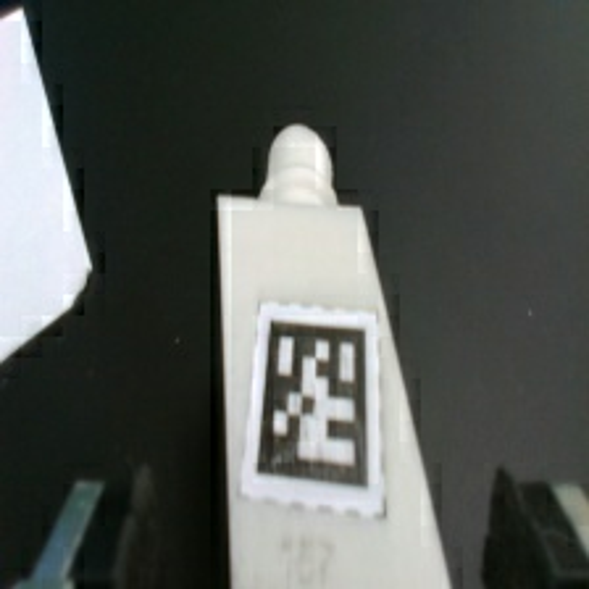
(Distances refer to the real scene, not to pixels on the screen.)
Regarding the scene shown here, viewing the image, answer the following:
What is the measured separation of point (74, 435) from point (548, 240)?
154 mm

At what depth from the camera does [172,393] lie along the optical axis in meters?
0.122

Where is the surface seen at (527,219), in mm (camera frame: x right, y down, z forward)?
(80, -14, 147)

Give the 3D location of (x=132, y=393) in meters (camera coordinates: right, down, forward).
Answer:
(-0.049, 0.017, 0.123)

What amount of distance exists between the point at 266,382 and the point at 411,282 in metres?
0.071

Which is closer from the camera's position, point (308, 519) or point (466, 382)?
point (308, 519)

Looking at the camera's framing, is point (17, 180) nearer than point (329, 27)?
Yes

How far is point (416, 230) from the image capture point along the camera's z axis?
0.478 ft

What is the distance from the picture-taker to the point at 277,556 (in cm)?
6.8

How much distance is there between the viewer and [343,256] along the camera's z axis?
0.093m

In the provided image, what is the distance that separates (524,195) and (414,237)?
43 millimetres

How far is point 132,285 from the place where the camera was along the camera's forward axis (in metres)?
0.138

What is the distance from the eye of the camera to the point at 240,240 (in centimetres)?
9.6

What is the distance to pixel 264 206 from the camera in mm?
100

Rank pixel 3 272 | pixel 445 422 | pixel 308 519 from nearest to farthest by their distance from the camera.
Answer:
pixel 308 519 → pixel 445 422 → pixel 3 272

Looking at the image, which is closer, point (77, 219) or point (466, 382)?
point (466, 382)

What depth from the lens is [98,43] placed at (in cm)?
19.6

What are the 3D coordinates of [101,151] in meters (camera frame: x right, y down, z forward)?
(-0.078, -0.031, 0.165)

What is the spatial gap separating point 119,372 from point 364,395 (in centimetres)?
8.1

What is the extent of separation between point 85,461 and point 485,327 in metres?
0.119

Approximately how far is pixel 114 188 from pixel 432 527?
0.134m

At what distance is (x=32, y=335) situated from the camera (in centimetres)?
13.1

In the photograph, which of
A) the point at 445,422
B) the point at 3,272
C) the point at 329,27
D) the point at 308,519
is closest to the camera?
the point at 308,519
